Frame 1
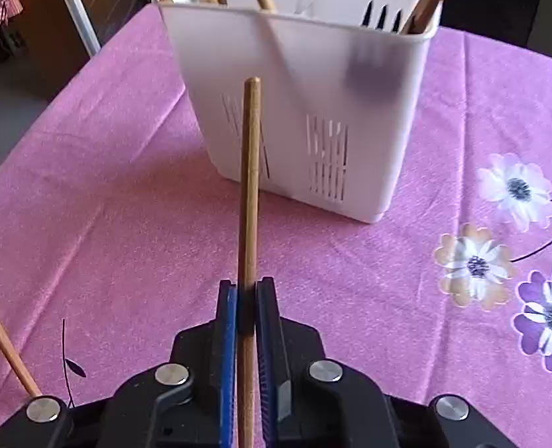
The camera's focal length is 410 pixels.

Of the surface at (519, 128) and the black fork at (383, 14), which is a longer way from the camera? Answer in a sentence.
From the camera's viewpoint, the farther of the surface at (519, 128) and the black fork at (383, 14) is the surface at (519, 128).
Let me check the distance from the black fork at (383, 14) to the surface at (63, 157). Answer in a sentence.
distance from the black fork at (383, 14) to the surface at (63, 157) is roughly 12.1 inches
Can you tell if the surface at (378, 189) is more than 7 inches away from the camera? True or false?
true
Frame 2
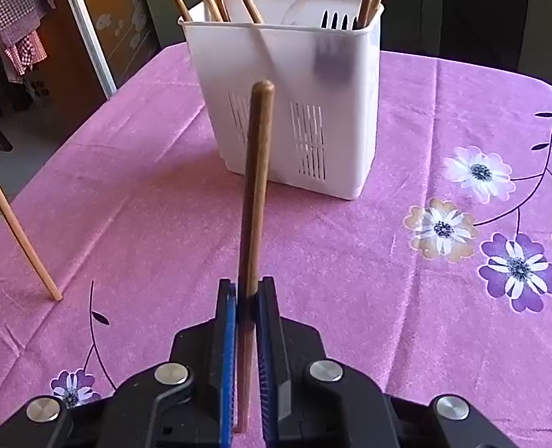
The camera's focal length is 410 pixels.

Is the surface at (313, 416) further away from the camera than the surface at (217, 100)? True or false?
false
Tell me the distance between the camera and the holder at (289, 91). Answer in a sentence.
The estimated depth of the holder at (289, 91) from the camera is 11.0 inches.
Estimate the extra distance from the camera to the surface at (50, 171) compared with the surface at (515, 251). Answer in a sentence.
Behind the surface at (515, 251), at a greater camera distance, sits the surface at (50, 171), by 5.3 inches.
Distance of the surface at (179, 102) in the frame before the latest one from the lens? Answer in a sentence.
Relative to the camera, the surface at (179, 102) in the frame before the latest one sits at a depth of 14.6 inches.
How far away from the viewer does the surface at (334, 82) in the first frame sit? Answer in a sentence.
The surface at (334, 82) in the first frame has a depth from the camera of 7.3 inches.
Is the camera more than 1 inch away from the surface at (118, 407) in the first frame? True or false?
true
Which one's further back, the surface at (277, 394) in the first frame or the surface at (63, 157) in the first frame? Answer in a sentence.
As for the surface at (277, 394) in the first frame and the surface at (63, 157) in the first frame, the farther away is the surface at (63, 157) in the first frame.
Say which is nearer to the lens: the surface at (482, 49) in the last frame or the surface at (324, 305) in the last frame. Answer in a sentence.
In the depth comparison of the surface at (482, 49) in the last frame and the surface at (324, 305) in the last frame, the closer one is the surface at (324, 305) in the last frame.
